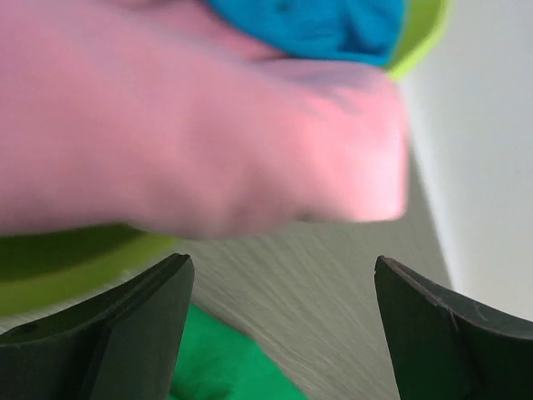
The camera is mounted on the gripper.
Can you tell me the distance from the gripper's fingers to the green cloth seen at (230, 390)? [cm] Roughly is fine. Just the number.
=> 15
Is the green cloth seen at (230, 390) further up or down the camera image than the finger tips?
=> down
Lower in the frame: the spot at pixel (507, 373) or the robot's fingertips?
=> the spot at pixel (507, 373)
